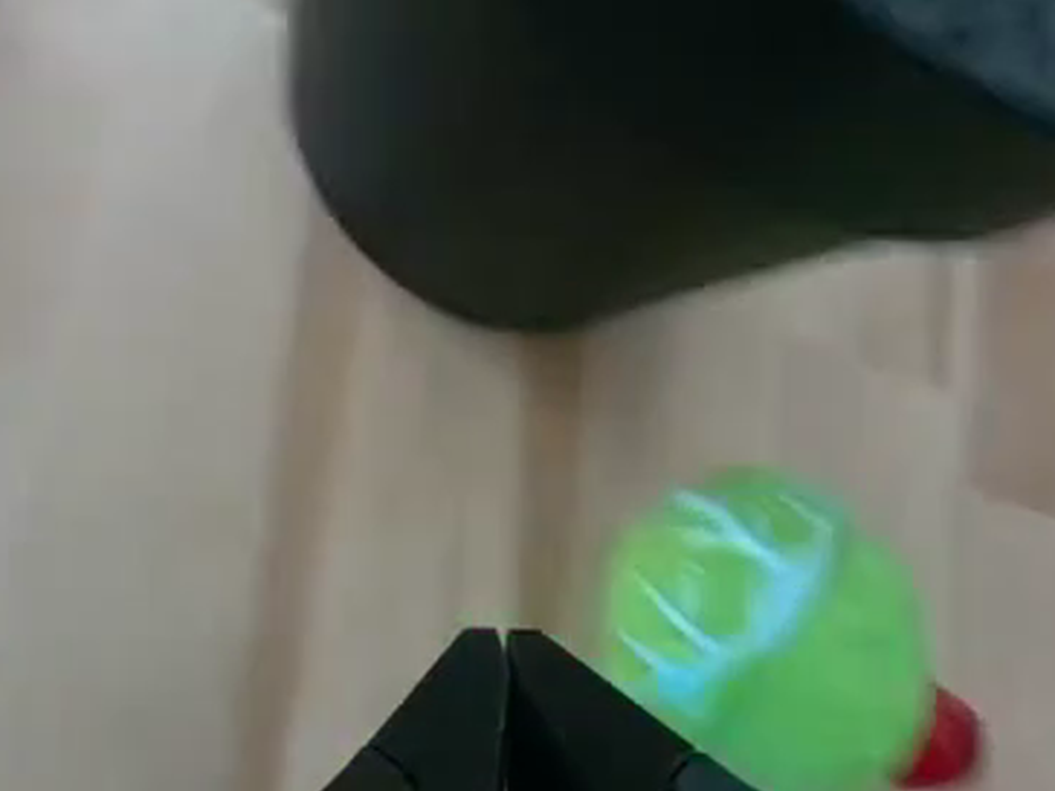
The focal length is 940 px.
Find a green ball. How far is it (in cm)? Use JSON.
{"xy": [769, 627], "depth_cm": 14.7}
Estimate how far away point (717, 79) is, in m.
0.07
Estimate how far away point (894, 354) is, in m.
0.19
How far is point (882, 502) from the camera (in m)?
0.18
